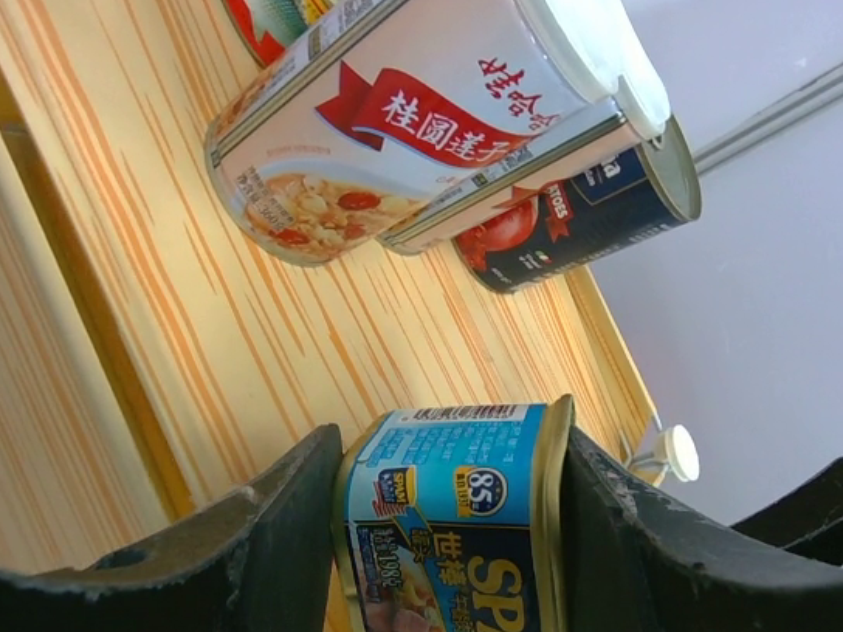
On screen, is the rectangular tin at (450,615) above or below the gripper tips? below
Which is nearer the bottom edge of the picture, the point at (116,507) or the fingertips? the point at (116,507)
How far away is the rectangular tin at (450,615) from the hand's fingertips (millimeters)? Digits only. 41
